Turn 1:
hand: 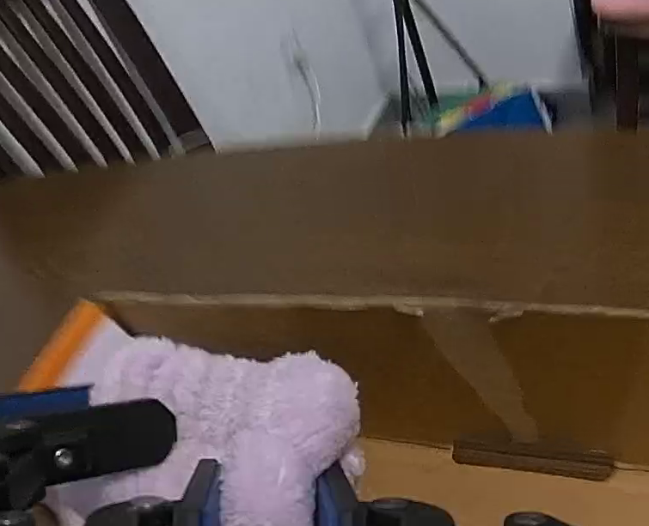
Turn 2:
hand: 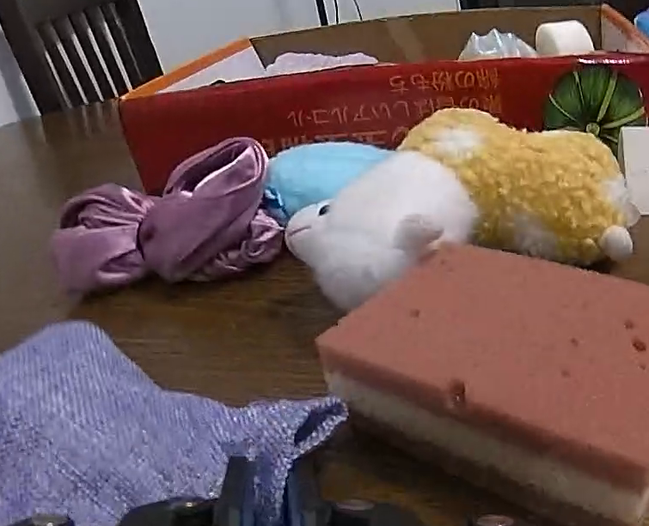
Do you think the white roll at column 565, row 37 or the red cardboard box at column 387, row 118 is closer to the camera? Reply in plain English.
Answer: The red cardboard box, I think.
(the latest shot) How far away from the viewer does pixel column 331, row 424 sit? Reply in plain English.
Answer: Roughly 16.4 cm.
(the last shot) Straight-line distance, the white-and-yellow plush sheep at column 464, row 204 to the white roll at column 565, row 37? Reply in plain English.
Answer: Around 29.4 cm.
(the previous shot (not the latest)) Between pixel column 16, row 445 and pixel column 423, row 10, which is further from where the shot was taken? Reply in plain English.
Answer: Pixel column 423, row 10, I'd say.
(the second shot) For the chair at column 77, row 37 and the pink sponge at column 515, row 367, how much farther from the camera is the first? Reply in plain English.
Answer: About 92.0 cm.
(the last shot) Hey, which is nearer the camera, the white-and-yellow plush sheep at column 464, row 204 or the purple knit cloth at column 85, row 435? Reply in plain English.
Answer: The purple knit cloth, by the look of it.
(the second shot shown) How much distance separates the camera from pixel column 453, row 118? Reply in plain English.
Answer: That's 26.3 cm.
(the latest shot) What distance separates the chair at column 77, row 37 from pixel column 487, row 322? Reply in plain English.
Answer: 112.0 cm
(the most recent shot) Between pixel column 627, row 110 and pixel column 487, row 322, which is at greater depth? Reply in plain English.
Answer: My answer is pixel column 627, row 110.
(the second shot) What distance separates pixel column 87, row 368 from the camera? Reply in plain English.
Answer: Around 18.5 cm.
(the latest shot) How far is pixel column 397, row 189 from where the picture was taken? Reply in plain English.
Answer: 23.0 cm or so.
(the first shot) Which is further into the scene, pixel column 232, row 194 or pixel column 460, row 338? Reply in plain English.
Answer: Pixel column 232, row 194 is further.
